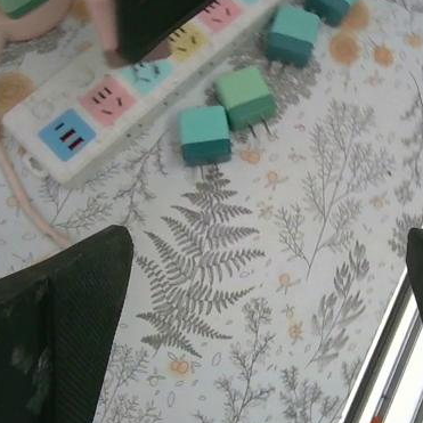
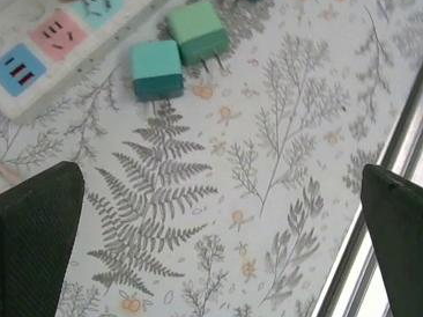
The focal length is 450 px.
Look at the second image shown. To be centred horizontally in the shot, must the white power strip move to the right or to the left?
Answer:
Right.
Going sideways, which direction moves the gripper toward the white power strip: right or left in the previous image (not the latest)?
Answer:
Left.
